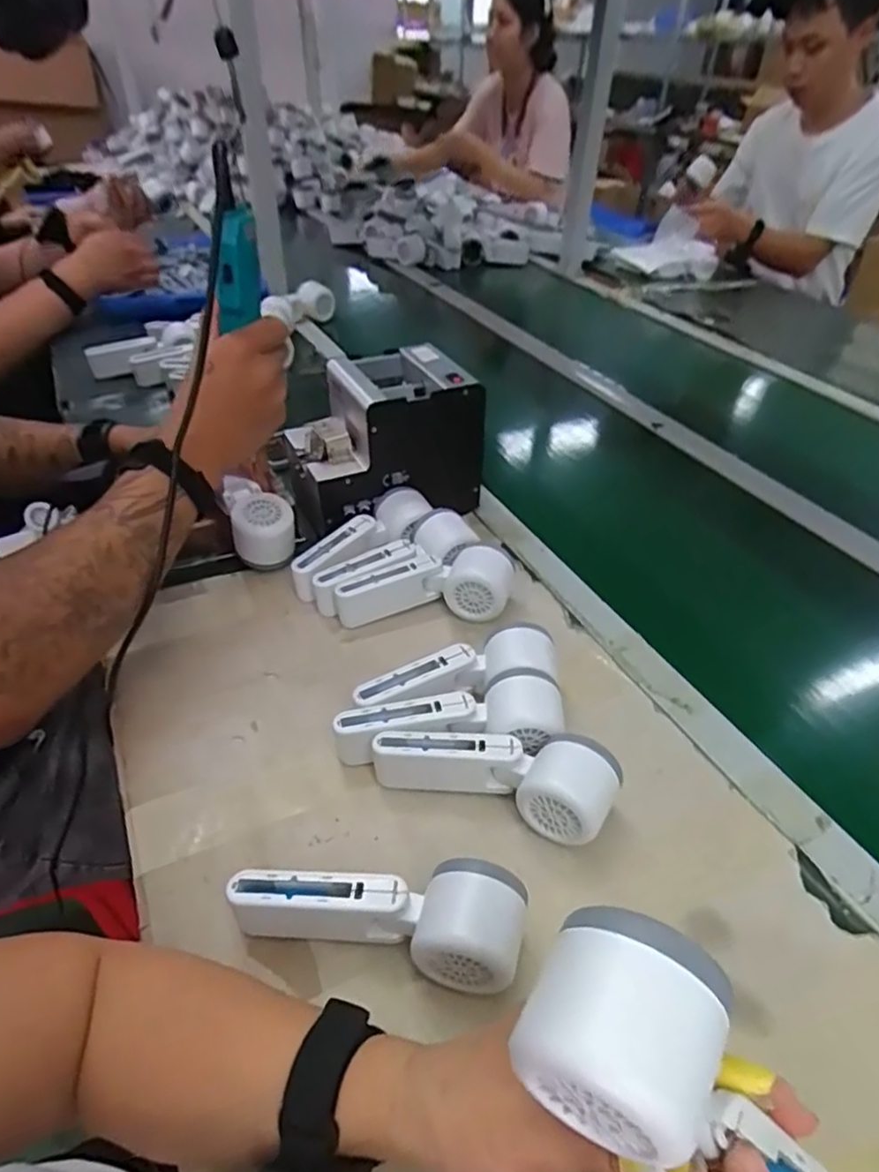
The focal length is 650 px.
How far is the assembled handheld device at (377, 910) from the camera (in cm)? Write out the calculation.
Edge pixels: (230, 878), (522, 951)
True size ≈ 17.5 cm
Size in the image = sqrt((522 - 230)^2 + (951 - 878)^2) = 301 px
Distance from the camera = focal length * true size / size in the image = 650 * 17.5 / 301 = 37.8 cm
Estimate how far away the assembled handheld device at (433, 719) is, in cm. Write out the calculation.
Edge pixels: (333, 728), (562, 705)
True size ≈ 17.3 cm
Size in the image = sqrt((562 - 333)^2 + (728 - 705)^2) = 230 px
Distance from the camera = focal length * true size / size in the image = 650 * 17.3 / 230 = 48.9 cm
